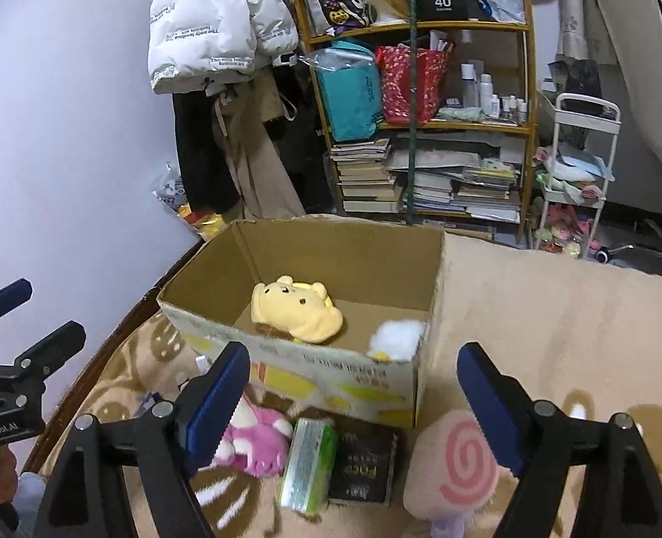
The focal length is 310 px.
Give a pixel on the patterned beige blanket, and its distance along the optical axis in mm. Return JSON.
Answer:
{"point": [579, 332], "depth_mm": 251}
Work out whether point <269, 260> or the wooden shelf at pixel <425, 123> is the more distant one. Return JSON.
Answer:
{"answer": "wooden shelf at pixel <425, 123>"}
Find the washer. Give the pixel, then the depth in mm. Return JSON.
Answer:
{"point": null, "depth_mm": null}
